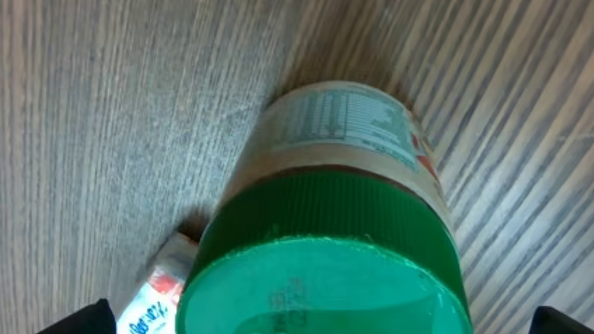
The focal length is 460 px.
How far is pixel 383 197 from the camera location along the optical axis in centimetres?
9.6

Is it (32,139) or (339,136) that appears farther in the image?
(32,139)

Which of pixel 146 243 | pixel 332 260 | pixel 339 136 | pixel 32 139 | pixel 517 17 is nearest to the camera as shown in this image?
pixel 332 260

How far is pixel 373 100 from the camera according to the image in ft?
0.445

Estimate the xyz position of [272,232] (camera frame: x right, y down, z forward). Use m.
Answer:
(-0.004, 0.012, 0.087)

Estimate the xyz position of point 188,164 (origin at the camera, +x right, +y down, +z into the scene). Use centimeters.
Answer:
(-4.2, -0.1, 18.1)

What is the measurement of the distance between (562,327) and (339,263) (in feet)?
0.137

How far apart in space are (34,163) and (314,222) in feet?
0.499

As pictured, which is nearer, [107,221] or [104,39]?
[104,39]

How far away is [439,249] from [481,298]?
0.124 meters

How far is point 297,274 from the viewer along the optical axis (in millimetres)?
89

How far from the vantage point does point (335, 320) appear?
96 millimetres

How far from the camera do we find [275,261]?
8.8 cm

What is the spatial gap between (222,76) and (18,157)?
9.7 cm

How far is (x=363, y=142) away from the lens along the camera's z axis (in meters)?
0.112

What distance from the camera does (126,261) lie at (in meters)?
0.214

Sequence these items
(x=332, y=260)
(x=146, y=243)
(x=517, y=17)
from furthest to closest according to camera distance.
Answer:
(x=146, y=243) > (x=517, y=17) > (x=332, y=260)

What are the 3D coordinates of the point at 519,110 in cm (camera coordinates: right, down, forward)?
(7.6, -1.9, 15.2)

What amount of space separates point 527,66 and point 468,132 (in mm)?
29

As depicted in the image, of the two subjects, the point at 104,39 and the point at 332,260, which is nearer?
the point at 332,260

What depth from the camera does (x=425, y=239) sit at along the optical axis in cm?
9.1

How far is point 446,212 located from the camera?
115 millimetres

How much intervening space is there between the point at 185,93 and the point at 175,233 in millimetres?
65
